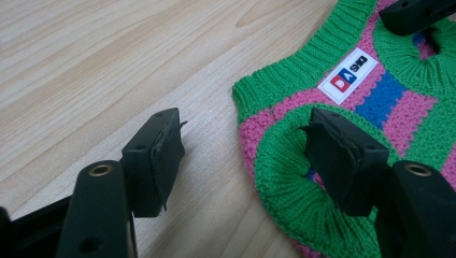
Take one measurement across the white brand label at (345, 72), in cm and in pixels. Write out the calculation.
True span: about 1.4 cm
Edge pixels: (338, 66), (358, 85)
Span in the image = sqrt((358 - 338)^2 + (85 - 66)^2) = 28 px
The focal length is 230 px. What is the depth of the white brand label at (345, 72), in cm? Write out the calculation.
Distance from the camera = focal length * true span / span in the image = 230 * 1.4 / 28 = 11.5 cm
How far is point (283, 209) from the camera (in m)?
0.081
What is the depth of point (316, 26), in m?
0.148
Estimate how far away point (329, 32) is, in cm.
13.4
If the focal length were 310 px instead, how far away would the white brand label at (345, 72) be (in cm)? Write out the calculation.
Distance from the camera = focal length * true span / span in the image = 310 * 1.4 / 28 = 15.5 cm
